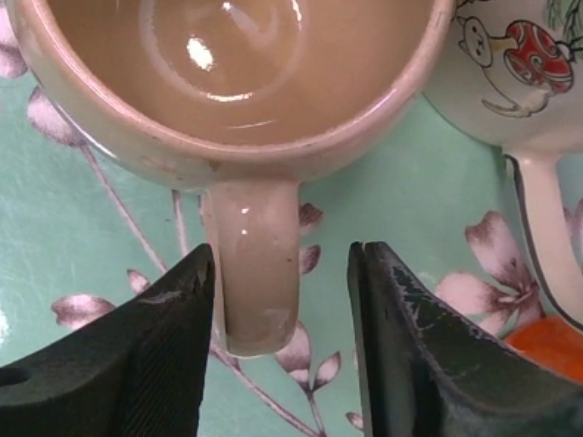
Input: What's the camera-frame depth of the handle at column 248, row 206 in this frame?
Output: 4.8 in
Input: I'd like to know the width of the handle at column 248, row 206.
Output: 0.6 in
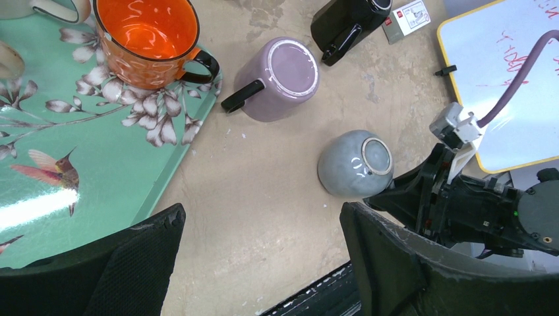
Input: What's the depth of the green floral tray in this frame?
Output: 11.7 in
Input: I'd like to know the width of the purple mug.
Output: 3.0 in
